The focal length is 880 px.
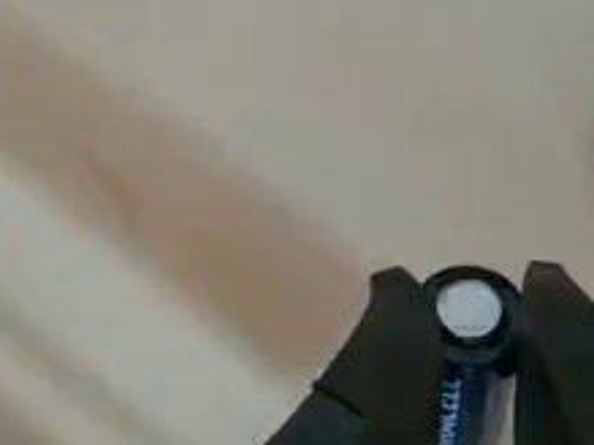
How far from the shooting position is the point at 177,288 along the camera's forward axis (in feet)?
0.793

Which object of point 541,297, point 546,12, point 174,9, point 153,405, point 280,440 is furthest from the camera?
point 153,405

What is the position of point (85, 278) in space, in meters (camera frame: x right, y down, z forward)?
(-0.058, 0.015, 0.252)

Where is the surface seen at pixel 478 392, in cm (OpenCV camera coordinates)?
(1.8, 1.6, 8.4)

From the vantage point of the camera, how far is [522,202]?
0.676 feet

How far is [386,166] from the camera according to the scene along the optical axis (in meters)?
0.216

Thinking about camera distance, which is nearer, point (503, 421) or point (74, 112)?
point (503, 421)

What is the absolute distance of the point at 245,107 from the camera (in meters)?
0.226

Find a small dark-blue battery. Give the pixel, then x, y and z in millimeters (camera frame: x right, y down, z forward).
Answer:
(462,394), at (17, 17, 90)

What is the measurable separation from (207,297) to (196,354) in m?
0.016

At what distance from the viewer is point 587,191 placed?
7.89 inches

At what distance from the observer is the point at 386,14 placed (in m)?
0.210

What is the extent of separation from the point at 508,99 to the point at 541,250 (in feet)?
0.120

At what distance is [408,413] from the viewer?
0.234 ft

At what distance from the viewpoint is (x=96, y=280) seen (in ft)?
0.821

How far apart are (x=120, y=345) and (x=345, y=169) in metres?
0.083

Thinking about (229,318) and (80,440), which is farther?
(80,440)

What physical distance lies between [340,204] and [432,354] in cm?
14.0
